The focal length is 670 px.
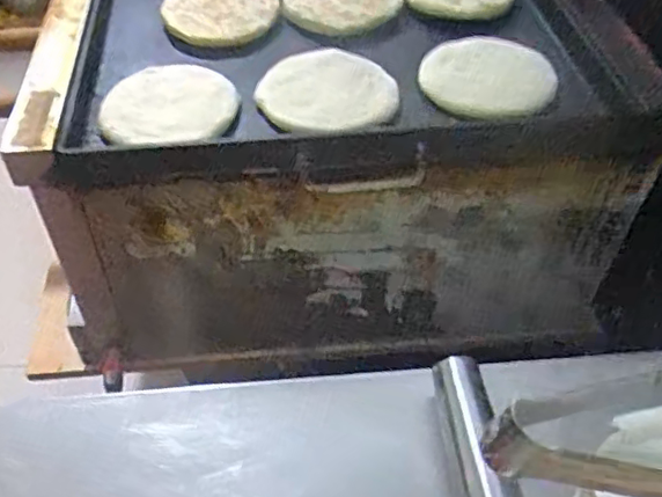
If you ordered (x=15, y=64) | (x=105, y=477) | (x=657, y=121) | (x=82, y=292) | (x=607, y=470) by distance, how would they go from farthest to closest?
(x=15, y=64)
(x=82, y=292)
(x=657, y=121)
(x=105, y=477)
(x=607, y=470)

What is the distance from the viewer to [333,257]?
2.254ft

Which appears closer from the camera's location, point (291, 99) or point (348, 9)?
point (291, 99)

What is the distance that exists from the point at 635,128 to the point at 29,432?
54.4 cm

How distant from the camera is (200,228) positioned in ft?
2.038

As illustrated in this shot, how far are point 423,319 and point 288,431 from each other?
37.5cm

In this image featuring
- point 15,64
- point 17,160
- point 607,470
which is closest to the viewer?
point 607,470

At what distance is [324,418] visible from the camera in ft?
1.452

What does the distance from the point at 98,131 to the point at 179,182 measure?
0.299 ft

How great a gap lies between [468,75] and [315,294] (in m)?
0.274

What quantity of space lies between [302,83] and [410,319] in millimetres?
301

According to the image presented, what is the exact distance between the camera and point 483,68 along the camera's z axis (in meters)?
0.651

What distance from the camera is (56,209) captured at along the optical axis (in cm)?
59.8

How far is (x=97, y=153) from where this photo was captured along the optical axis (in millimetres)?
547

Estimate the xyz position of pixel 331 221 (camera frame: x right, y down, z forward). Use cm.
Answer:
(0.0, -2.6, 64.1)

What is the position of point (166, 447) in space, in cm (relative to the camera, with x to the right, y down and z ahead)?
(-10.5, 12.6, 43.4)

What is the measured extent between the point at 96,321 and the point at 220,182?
24.6cm

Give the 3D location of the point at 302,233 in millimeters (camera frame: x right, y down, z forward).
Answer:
(-28, -15, 649)

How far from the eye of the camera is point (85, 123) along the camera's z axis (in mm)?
595

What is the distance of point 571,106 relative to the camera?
625 mm

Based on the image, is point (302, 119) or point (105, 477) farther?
point (302, 119)

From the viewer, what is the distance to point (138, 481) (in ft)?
1.389

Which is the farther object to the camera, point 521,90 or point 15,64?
point 15,64
